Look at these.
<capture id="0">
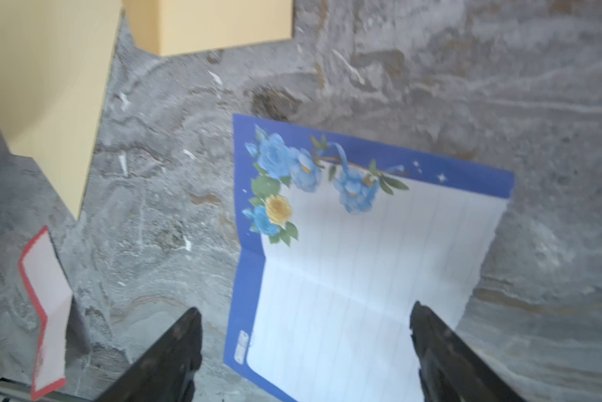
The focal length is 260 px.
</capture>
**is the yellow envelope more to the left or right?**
left

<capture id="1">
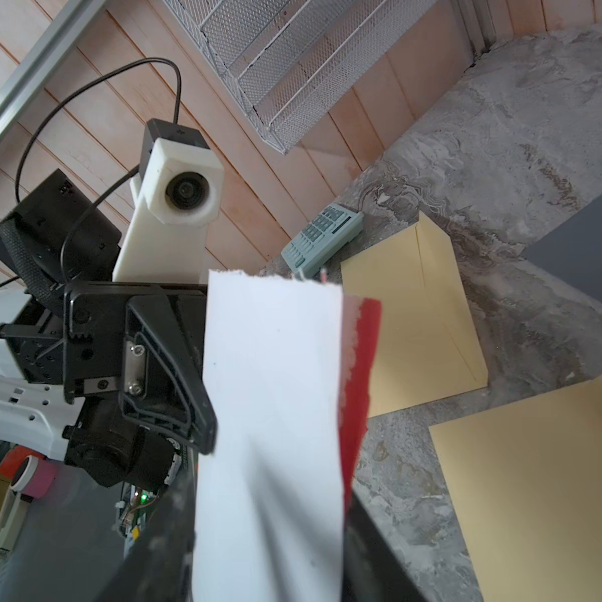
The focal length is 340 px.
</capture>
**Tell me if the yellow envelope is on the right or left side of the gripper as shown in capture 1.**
right

